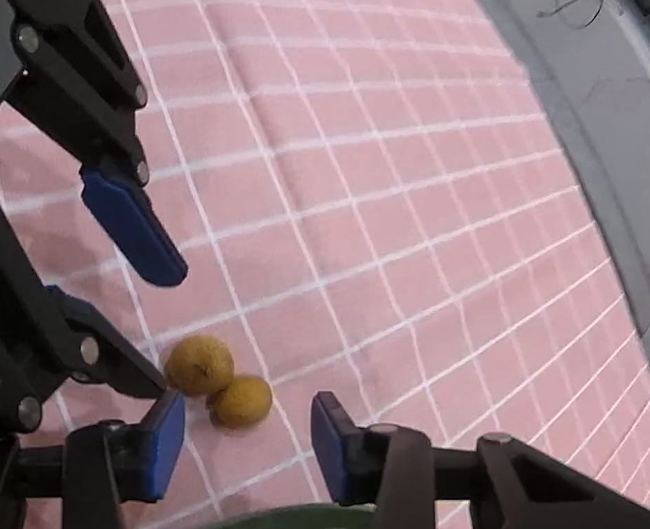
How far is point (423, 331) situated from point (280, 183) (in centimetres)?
12.0

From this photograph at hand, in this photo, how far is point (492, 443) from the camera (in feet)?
0.33

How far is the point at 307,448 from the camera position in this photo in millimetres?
245

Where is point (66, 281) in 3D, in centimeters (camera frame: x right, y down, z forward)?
(-11.4, 0.7, 21.0)

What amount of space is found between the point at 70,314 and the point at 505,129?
0.41 meters

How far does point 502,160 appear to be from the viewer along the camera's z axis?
41.2 cm

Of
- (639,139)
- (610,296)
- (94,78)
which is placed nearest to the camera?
(94,78)

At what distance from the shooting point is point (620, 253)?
4.490ft

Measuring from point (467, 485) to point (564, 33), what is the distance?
166.8 cm

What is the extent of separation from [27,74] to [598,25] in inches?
64.26

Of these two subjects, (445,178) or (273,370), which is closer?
(273,370)

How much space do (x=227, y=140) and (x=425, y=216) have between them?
0.14m

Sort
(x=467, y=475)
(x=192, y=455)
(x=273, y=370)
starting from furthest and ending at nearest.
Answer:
(x=273, y=370) → (x=192, y=455) → (x=467, y=475)

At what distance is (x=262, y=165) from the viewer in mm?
284

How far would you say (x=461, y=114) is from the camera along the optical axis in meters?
0.40

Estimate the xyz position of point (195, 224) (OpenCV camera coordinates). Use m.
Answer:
(-0.064, -0.020, 0.252)

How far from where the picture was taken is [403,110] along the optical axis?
36.4cm

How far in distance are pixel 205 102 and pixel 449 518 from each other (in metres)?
0.28

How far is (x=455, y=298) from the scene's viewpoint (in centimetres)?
32.9

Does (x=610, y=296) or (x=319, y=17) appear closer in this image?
(x=319, y=17)

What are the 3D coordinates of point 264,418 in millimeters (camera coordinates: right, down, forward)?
(-28, 73, 238)

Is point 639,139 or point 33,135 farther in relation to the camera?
point 639,139

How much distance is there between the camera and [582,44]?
4.447 ft
